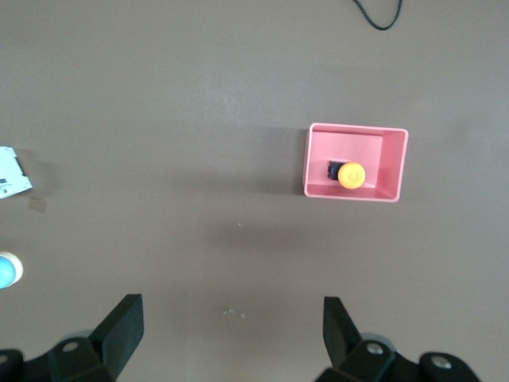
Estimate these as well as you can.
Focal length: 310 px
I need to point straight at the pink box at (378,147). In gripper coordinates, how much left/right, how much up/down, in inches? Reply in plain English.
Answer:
The in-plane displacement from the gripper axis to the pink box at (378,147) amounts to 9 in to the right and 4 in up.
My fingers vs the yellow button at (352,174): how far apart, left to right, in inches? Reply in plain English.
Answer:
Centering the tool tip on the yellow button at (352,174) calls for a sideways translation of 6 in to the right.
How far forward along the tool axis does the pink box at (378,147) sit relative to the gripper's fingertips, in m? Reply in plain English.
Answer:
In the pointing direction, the distance still to close between the jaws and the pink box at (378,147) is 0.36 m.
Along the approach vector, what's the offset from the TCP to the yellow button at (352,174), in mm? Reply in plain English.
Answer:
Depth-wise, along the approach, the yellow button at (352,174) lies in front of the fingers by 287 mm.
